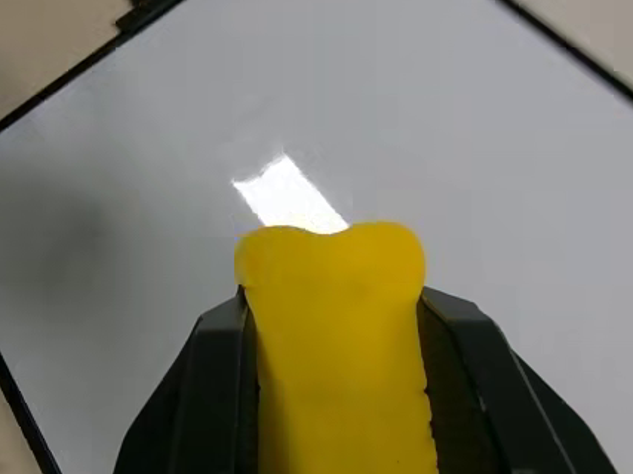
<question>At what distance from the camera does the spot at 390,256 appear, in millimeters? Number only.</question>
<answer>100</answer>
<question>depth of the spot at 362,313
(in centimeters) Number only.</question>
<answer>9.4</answer>
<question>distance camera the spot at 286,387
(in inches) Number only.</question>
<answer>3.4</answer>
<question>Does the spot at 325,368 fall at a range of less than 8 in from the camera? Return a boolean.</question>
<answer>True</answer>
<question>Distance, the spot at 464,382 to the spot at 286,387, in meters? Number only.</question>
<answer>0.027</answer>
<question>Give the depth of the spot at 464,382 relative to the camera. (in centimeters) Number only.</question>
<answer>7.4</answer>
